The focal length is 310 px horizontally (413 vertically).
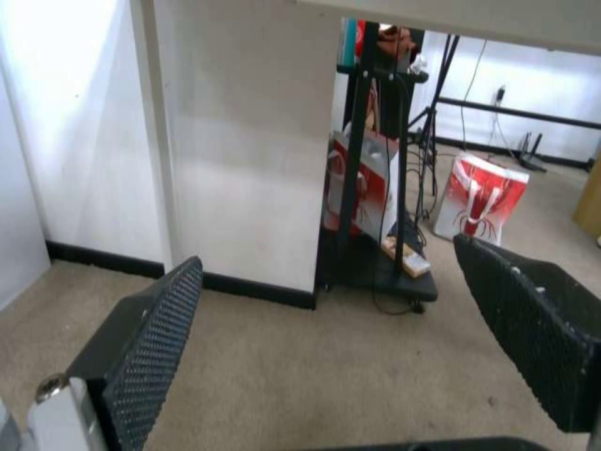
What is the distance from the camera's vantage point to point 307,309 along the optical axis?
0.98 m

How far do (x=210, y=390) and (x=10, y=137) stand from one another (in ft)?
2.42

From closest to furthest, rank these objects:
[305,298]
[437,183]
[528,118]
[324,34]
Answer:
1. [324,34]
2. [305,298]
3. [437,183]
4. [528,118]

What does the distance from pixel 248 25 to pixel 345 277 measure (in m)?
0.62

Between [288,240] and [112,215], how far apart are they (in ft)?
1.80

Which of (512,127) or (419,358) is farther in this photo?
(512,127)

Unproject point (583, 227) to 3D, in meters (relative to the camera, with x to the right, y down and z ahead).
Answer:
(1.611, -0.020, 1.737)

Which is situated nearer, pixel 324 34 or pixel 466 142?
pixel 324 34

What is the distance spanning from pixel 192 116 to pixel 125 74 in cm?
18.7

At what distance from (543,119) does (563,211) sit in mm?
722

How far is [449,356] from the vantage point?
91.7cm

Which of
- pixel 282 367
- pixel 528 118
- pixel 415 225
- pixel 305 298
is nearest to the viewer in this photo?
pixel 282 367

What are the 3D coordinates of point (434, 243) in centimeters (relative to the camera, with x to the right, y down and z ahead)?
(60.6, 4.2, 138.7)

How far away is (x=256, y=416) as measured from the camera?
70.7 centimetres

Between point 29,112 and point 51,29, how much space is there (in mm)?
201

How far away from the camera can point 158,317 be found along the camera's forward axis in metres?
0.09

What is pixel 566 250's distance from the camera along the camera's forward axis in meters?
1.52

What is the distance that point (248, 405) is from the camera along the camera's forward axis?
2.371 ft

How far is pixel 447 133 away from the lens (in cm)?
268.3

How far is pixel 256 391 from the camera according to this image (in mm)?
752

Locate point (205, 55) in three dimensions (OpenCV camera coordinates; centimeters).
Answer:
(-23.8, -32.7, 74.7)

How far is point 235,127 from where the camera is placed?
80.4cm

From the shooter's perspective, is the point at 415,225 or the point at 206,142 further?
the point at 415,225
